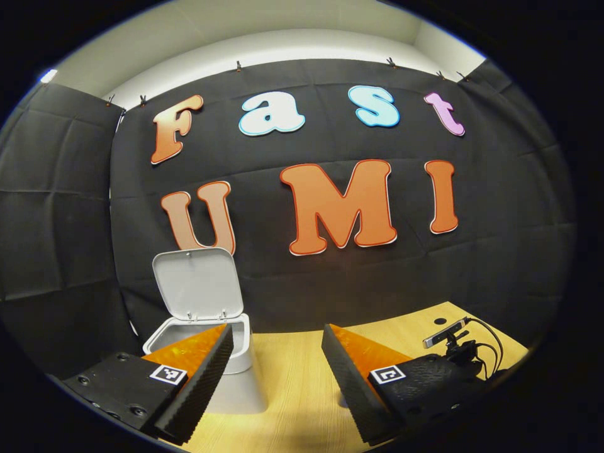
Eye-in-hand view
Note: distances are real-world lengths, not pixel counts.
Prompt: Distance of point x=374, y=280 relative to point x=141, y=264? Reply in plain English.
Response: 99.5 centimetres

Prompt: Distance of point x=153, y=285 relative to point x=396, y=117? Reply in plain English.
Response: 132.8 centimetres

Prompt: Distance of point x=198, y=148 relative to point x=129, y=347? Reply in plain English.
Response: 111.7 centimetres

